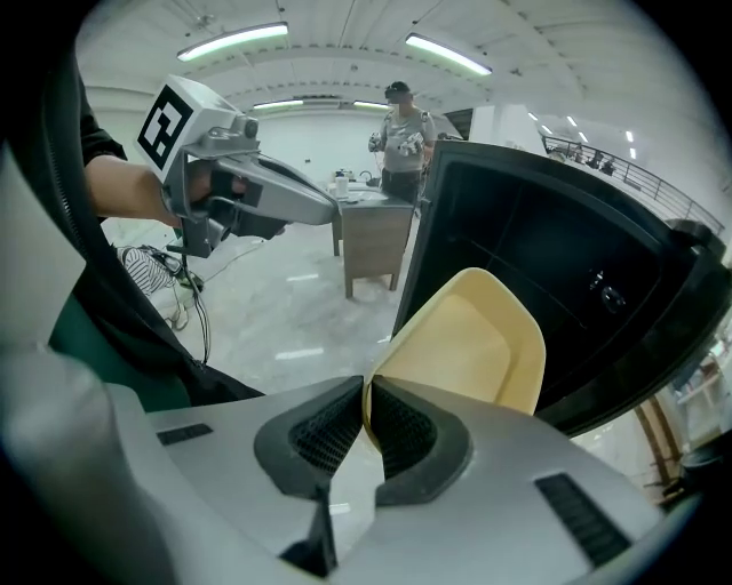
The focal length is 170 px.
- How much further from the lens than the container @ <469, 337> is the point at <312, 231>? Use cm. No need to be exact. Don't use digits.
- two hundred thirty-nine centimetres
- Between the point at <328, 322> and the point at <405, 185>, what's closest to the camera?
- the point at <328, 322>
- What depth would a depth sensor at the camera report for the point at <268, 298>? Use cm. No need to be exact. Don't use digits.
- one hundred forty-one centimetres
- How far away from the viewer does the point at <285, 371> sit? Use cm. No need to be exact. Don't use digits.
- ninety-five centimetres
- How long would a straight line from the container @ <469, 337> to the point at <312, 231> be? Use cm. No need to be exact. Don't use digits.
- two hundred seventy-six centimetres
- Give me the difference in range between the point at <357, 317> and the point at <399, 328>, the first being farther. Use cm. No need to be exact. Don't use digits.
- seventy-nine centimetres
